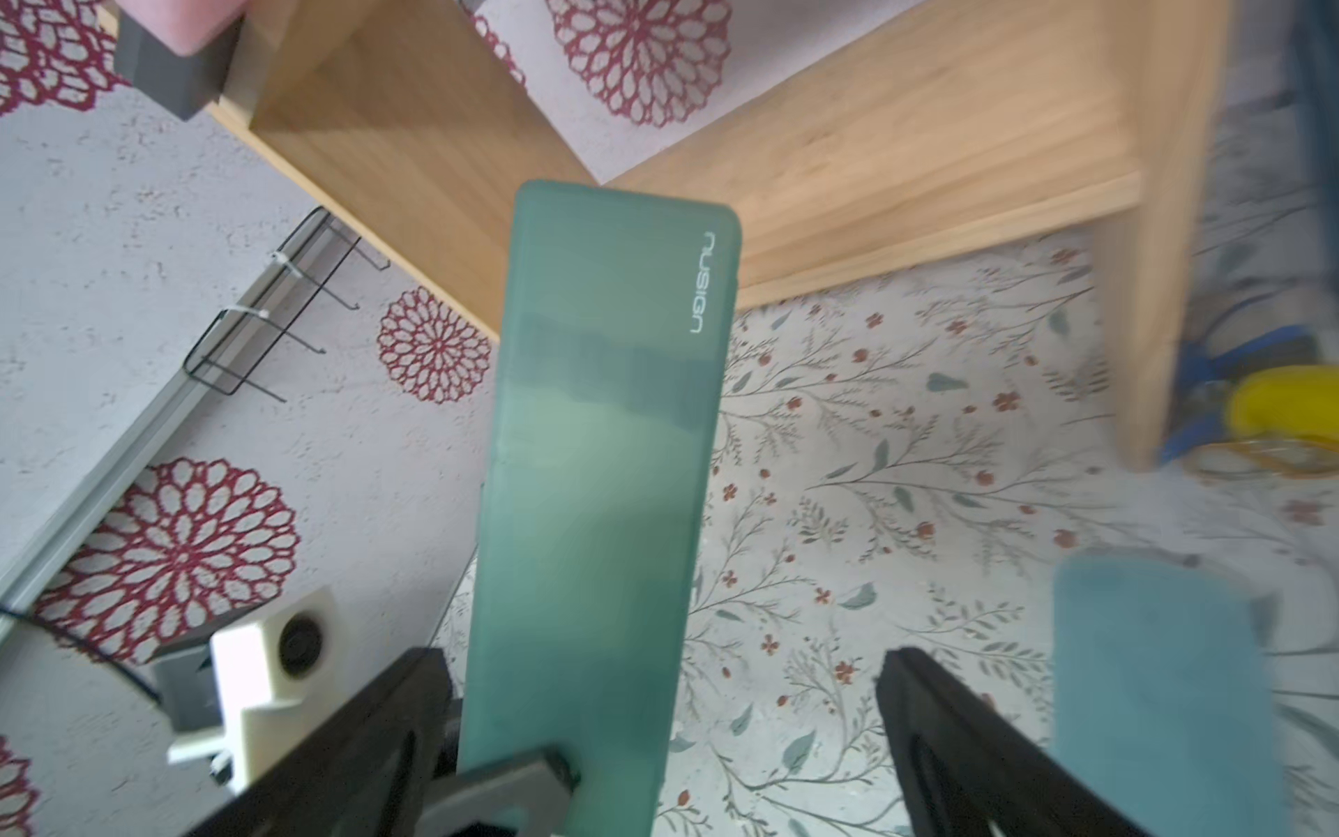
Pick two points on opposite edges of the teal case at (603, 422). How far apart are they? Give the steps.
Actual size ≈ 17.5 cm
Edge pixels: (562, 753), (632, 193)
Size in pixels = √((632 - 562)² + (753 - 193)²) = 564 px
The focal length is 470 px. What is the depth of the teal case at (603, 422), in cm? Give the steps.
Depth = focal length · actual size / size in pixels = 470 · 17.5 / 564 = 14.6 cm
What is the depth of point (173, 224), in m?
0.52
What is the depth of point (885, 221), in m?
0.22
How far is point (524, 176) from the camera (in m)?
0.41
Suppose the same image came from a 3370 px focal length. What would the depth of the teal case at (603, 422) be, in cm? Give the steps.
Depth = focal length · actual size / size in pixels = 3370 · 17.5 / 564 = 104.6 cm
